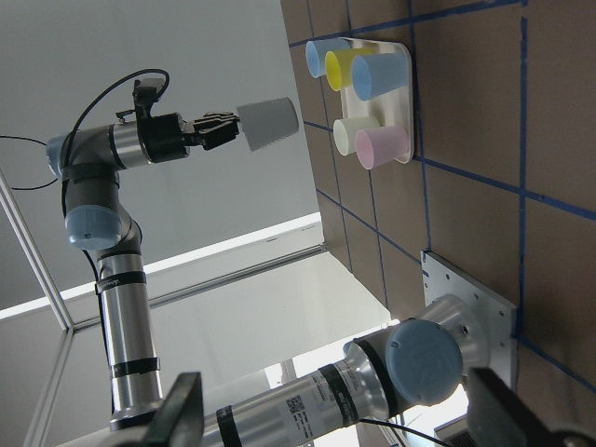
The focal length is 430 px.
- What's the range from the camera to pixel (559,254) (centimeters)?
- 55.1cm
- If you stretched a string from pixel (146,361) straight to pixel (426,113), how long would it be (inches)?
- 24.3in
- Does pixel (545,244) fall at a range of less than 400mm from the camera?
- nope
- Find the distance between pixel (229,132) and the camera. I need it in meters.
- 0.614m
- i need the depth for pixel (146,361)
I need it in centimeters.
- 68.8cm
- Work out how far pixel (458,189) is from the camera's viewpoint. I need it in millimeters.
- 717mm
